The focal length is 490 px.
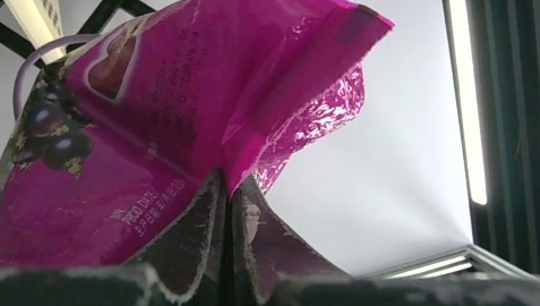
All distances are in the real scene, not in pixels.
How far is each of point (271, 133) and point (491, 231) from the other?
3030 mm

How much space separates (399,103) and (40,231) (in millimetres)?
910

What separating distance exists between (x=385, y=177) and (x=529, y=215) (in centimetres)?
204.5

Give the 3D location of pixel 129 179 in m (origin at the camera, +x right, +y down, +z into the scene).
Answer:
(-0.042, 0.008, 0.145)

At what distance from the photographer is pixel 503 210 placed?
9.159 feet

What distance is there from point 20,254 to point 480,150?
2.96m

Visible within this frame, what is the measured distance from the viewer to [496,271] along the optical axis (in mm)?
1005

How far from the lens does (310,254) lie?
0.08 meters

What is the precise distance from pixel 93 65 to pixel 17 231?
0.06 metres

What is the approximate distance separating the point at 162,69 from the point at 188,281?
9.0cm

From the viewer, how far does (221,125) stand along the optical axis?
0.14m

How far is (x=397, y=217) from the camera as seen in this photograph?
1.02 m

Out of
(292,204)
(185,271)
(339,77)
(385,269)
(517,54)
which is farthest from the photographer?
(517,54)

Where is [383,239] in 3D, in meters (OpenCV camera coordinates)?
(0.226, 0.173, 1.025)

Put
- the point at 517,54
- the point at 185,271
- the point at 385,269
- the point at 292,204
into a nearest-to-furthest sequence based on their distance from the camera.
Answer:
the point at 185,271 < the point at 292,204 < the point at 385,269 < the point at 517,54

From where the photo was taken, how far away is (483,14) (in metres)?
2.65

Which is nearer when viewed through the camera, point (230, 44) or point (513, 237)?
point (230, 44)

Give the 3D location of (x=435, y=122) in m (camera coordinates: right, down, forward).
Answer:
(0.331, -0.062, 1.011)

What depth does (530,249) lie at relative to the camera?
8.921 feet

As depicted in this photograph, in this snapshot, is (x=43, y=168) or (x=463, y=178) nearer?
(x=43, y=168)

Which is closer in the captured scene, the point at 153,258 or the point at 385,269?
the point at 153,258

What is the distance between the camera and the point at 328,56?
132 millimetres

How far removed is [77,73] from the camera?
16.0 cm
